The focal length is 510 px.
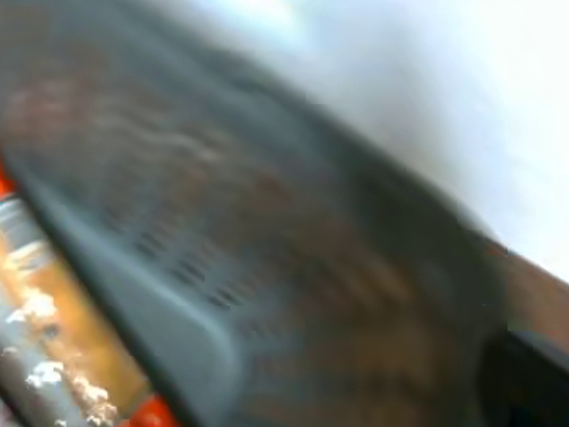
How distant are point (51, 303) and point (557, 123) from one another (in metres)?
0.40

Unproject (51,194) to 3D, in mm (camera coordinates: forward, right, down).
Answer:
(389, -188, -15)

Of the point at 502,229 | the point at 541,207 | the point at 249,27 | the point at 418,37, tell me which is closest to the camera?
the point at 418,37

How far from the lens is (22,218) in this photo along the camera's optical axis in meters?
0.37

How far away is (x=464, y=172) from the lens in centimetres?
50.8

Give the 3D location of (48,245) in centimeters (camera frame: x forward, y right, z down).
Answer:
(37.3, -18.2, 2.5)

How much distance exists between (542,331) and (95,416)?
0.45m

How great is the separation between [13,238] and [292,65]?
0.939ft

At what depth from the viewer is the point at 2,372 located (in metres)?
0.33

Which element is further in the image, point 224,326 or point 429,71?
point 429,71

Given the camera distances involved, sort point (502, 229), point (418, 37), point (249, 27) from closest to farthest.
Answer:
point (418, 37) → point (249, 27) → point (502, 229)

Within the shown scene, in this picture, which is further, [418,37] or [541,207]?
[541,207]

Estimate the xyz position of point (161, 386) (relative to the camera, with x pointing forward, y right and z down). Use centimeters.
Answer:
(38.0, -9.3, 13.0)

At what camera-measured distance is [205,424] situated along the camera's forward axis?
1.238 ft

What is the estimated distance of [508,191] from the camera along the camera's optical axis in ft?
1.66

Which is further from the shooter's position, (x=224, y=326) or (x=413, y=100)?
(x=413, y=100)

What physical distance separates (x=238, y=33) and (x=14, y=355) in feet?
1.08

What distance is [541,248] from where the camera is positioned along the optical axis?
0.56m

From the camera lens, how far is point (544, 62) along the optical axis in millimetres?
377

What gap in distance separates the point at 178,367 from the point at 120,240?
10.7 centimetres

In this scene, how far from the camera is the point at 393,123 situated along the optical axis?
489mm

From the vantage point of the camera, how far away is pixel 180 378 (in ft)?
1.26
